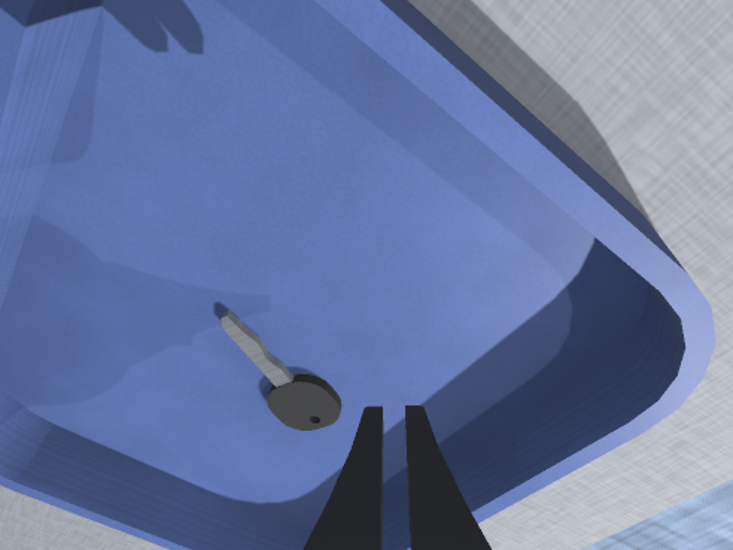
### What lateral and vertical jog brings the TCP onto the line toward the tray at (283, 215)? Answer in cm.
Left by 3.0 cm, then up by 2.5 cm.

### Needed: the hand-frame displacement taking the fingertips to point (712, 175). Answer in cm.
Right by 7.9 cm, then up by 3.7 cm, then forward by 4.8 cm.

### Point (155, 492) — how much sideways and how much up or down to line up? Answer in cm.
Left by 9.7 cm, then down by 9.8 cm.

